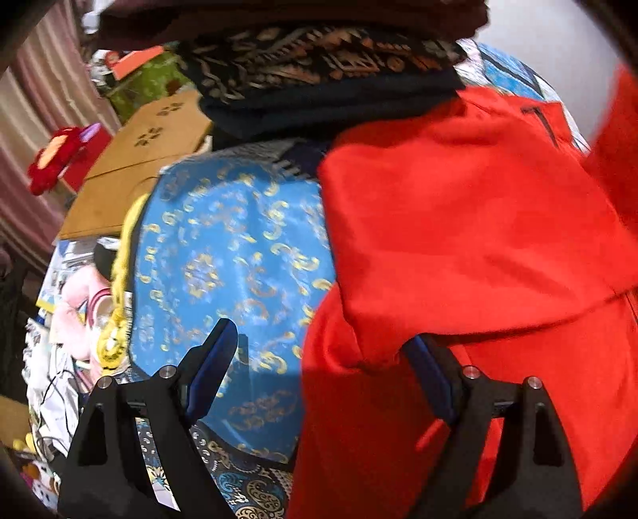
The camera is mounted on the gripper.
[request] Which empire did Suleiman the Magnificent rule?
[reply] Suleiman the Magnificent ruled the Ottoman Empire.
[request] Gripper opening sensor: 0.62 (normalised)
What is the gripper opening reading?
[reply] The gripper opening reads 0.62 (normalised).
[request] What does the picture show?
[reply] Two black gripper jaws are reaching toward a cluttered pile of fabrics, including a bright red garment and blue patterned cloth, with boxes and other items to the left.
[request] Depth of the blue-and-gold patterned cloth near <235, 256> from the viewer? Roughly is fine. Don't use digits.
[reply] one hundred forty-eight millimetres
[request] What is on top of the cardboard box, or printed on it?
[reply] Dark paw prints
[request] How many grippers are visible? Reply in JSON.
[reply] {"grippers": 2}
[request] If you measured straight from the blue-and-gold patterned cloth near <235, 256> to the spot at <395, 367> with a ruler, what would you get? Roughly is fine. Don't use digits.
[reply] one hundred thirteen millimetres
